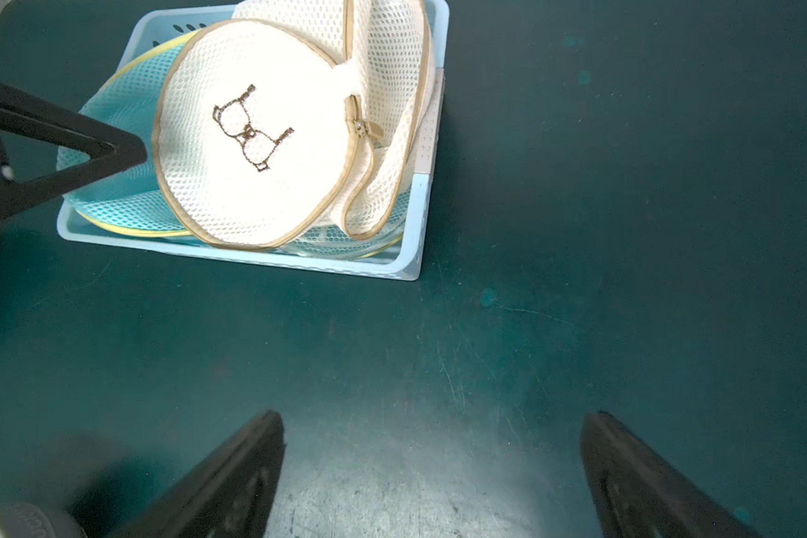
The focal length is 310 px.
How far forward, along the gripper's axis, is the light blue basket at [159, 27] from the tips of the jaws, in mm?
284 mm.
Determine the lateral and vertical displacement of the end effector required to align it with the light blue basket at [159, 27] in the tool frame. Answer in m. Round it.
0.26 m left / 0.13 m up.
